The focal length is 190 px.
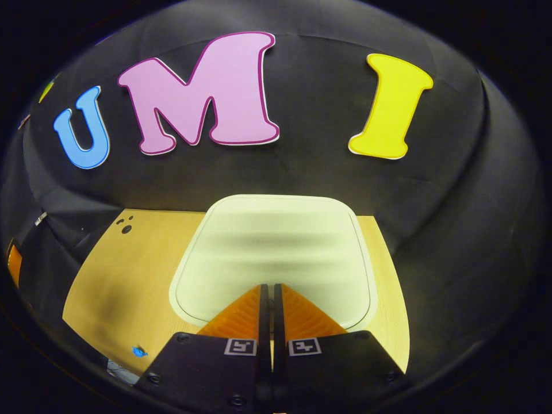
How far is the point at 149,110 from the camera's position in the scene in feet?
0.907

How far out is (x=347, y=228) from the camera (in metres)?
0.212

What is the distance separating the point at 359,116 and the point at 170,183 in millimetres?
528

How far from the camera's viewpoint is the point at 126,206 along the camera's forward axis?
606 millimetres

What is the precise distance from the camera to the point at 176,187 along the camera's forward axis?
1.641 feet

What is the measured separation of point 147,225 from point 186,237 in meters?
0.217

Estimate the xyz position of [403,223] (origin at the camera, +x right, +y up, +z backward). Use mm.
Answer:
(485, -68, -576)

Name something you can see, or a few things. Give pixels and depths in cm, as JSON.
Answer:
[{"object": "bin lid", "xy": [275, 247], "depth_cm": 19.5}]

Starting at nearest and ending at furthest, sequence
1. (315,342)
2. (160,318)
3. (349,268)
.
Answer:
(315,342), (349,268), (160,318)

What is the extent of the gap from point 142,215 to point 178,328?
0.566 metres

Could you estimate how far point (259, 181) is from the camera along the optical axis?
466mm

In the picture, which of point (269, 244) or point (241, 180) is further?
point (241, 180)

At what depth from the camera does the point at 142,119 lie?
29.1 centimetres

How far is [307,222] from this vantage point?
0.224 meters

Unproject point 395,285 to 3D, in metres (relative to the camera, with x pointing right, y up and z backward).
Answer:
(0.320, -0.232, -0.374)

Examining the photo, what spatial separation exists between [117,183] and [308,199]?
0.640 meters

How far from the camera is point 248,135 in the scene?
13.81 inches

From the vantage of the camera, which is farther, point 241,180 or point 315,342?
point 241,180
